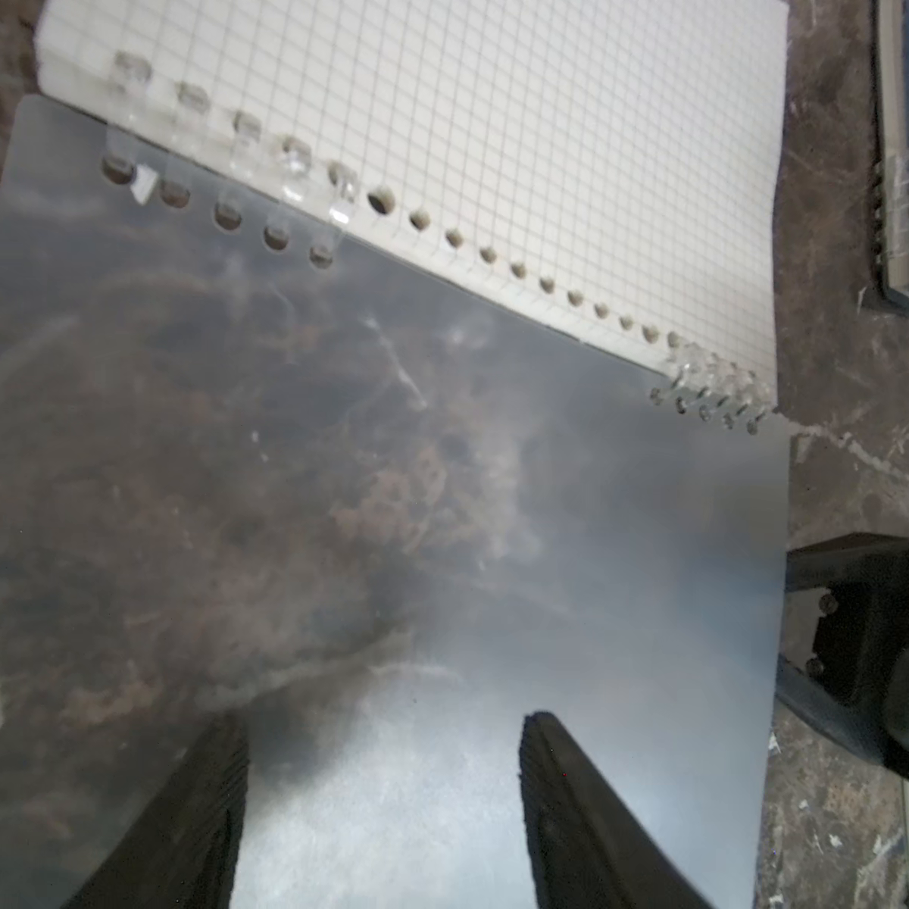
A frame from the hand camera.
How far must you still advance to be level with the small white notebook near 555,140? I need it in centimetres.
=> Still 9.6 centimetres.
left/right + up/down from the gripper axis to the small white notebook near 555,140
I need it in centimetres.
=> It's 4.7 centimetres to the right and 9.6 centimetres up in the gripper's frame.
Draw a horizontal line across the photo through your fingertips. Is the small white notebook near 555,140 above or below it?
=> In the photo, the small white notebook near 555,140 is above the fingertips.
